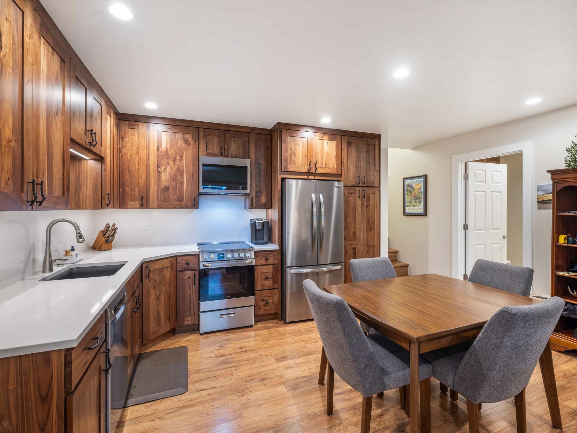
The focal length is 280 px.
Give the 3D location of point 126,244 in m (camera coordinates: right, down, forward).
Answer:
(-1.92, 0.34, 3.41)

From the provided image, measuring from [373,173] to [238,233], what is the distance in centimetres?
203

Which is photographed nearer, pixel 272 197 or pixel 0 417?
pixel 0 417

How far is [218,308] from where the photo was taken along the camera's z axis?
10.4 ft

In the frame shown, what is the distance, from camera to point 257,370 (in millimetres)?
2421

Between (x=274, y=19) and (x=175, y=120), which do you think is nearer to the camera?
(x=274, y=19)

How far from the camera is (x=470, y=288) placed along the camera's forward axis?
6.88ft

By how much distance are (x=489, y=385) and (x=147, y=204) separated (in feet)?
10.9

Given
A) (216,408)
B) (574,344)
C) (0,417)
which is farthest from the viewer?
(574,344)

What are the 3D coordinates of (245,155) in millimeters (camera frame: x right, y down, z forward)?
(-543, -771, 3598)

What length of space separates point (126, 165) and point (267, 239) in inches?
72.0

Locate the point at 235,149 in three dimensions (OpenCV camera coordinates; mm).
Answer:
(-657, -835, 3562)

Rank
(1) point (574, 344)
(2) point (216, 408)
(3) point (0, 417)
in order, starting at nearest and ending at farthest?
(3) point (0, 417) < (2) point (216, 408) < (1) point (574, 344)

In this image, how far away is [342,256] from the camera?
143 inches

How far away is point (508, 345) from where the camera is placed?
1281mm

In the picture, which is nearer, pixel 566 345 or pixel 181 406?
pixel 181 406

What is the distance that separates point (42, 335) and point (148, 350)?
6.49 feet

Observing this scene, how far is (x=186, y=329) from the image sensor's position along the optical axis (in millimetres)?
3191

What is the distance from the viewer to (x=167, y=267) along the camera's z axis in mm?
2928

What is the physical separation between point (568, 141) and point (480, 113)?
0.88m

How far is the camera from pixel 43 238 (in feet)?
7.10

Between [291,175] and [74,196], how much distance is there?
7.09ft

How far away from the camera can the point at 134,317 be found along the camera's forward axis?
2324 millimetres
